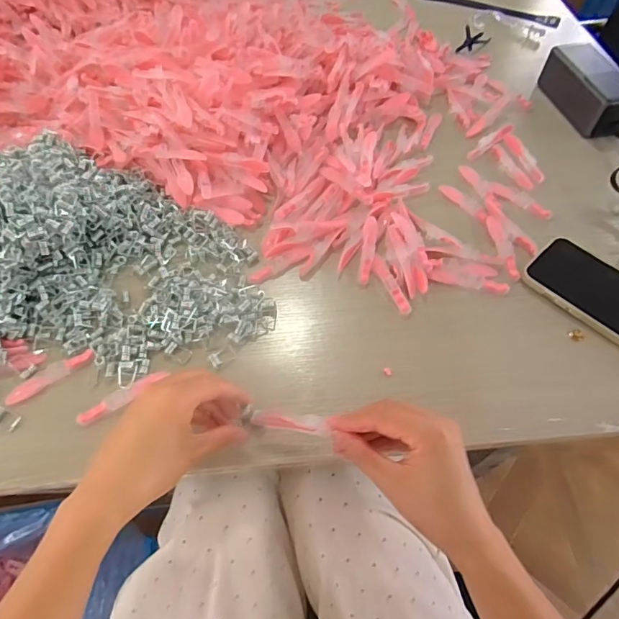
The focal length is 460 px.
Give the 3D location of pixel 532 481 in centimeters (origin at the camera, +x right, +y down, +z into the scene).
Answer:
(49.0, 37.9, 102.4)

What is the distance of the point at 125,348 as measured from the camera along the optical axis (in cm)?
39.7

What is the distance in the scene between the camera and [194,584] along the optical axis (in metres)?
0.364

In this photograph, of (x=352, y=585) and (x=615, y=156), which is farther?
(x=615, y=156)

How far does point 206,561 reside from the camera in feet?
1.198

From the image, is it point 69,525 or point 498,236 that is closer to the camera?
point 69,525

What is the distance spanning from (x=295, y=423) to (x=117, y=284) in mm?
232

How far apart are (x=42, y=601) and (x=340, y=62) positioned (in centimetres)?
60.6

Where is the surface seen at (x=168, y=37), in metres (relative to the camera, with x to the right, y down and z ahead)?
(-0.178, -0.344, 0.571)

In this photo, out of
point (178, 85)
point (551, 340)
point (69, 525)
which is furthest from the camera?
point (178, 85)

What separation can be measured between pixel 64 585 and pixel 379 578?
0.781 feet

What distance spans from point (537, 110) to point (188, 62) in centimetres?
44.2

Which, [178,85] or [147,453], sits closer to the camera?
[147,453]

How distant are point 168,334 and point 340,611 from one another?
277 millimetres

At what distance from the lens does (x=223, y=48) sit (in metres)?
0.553

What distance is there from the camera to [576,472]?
1098 mm

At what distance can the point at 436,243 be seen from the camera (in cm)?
47.1

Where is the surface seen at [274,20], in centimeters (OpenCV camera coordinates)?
(-4.8, -39.2, 62.0)

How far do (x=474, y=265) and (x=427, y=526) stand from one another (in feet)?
0.835

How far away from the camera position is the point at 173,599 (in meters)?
0.372

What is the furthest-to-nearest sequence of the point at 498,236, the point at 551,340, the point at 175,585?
the point at 498,236 > the point at 551,340 > the point at 175,585

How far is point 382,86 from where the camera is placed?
560 mm

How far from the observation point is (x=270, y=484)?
417 millimetres
